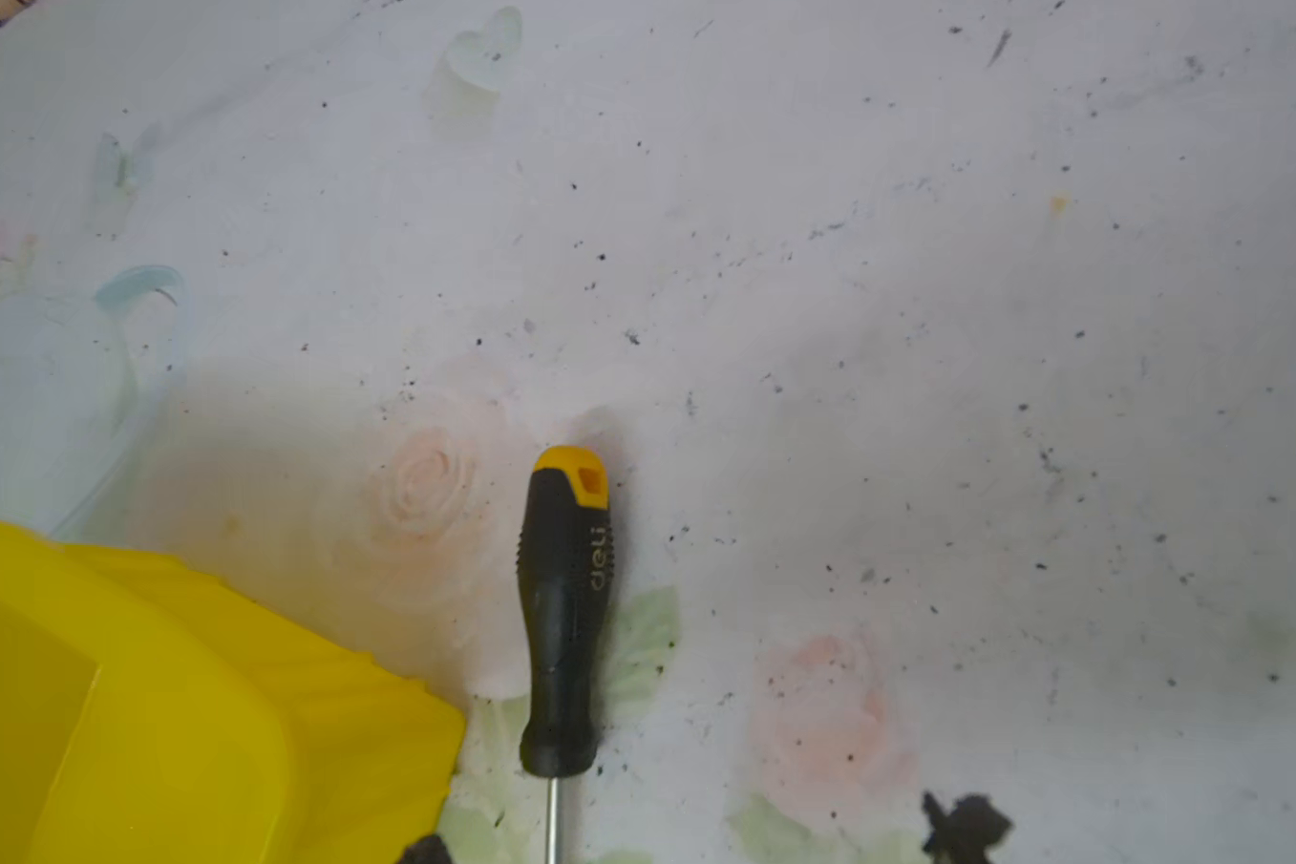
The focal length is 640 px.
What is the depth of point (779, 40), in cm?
21.0
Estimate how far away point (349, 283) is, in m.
0.249
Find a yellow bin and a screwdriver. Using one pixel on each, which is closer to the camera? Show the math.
Yellow bin: at (111, 787), depth ≈ 23.9 cm
Screwdriver: at (563, 552), depth ≈ 17.9 cm
Depths: 17.9 < 23.9
Closer to the camera: screwdriver
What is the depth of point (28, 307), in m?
0.306
